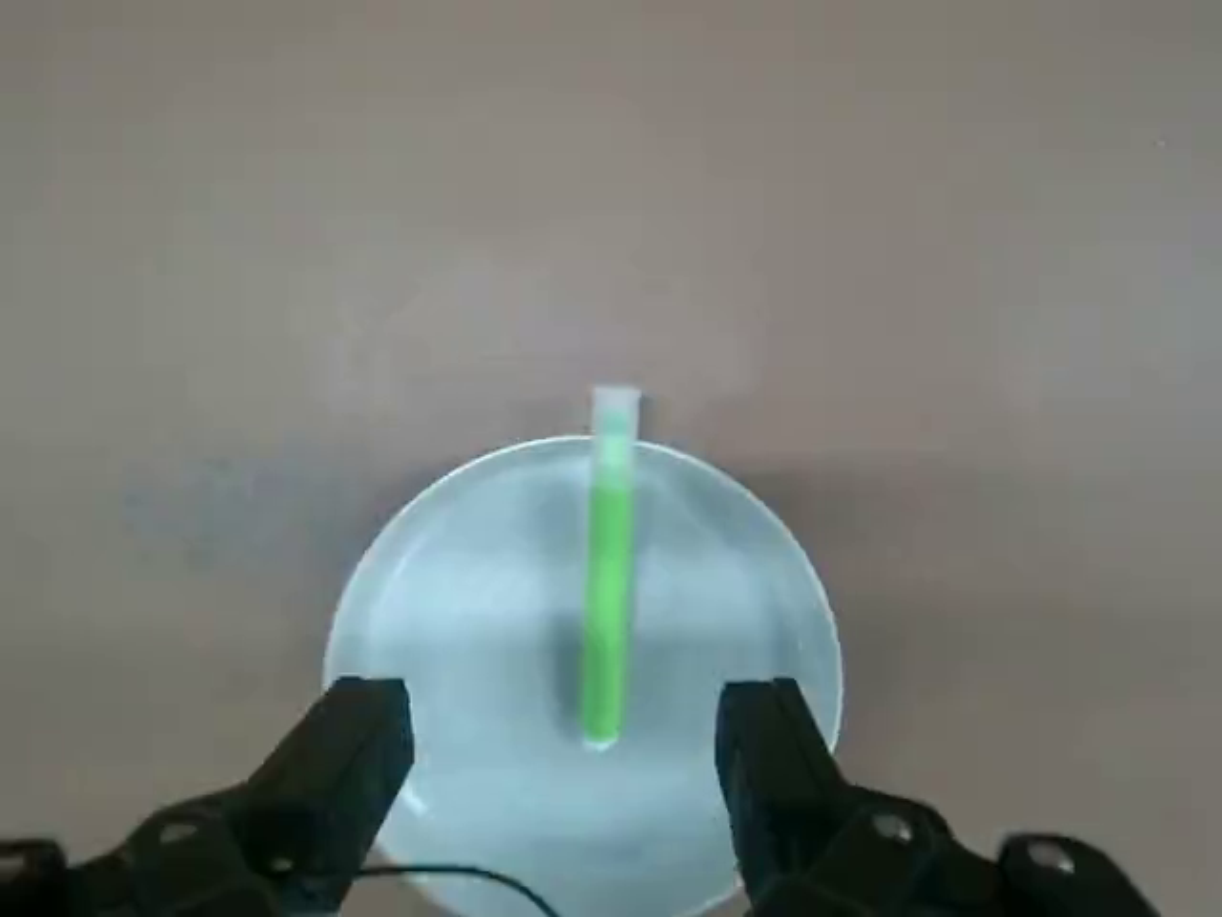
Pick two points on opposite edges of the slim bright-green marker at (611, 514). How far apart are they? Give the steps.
Real span ≈ 13.7 cm
Edges: (601, 750), (617, 387)
Span in pixels = √((617 - 601)² + (750 - 387)²) = 363 px
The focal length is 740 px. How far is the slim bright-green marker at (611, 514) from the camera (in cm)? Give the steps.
Depth = focal length · real span / span in pixels = 740 · 13.7 / 363 = 27.9 cm
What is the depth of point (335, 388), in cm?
27.5
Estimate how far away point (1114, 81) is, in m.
0.283
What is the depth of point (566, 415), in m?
0.280
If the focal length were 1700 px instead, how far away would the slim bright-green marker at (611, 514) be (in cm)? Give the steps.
Depth = focal length · real span / span in pixels = 1700 · 13.7 / 363 = 64.2 cm
